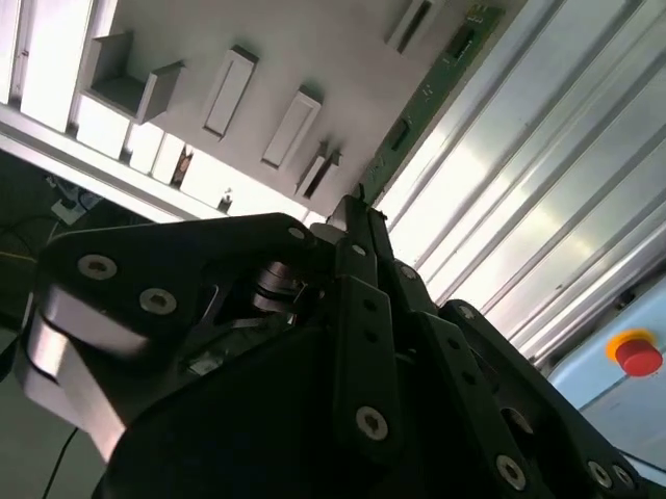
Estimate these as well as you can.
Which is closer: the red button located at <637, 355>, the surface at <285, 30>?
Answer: the surface at <285, 30>
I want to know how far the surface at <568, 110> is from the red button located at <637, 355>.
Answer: 19.6 centimeters
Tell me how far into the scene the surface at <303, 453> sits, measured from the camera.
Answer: 6.3 centimeters
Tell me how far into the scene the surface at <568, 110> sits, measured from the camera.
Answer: 27.3 centimeters
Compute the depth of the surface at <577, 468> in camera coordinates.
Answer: 8.1 centimeters
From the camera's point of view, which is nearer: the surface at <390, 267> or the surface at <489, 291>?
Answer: the surface at <390, 267>
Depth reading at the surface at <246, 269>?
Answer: 10.3 centimeters
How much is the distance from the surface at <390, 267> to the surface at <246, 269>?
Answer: 4.8 centimeters
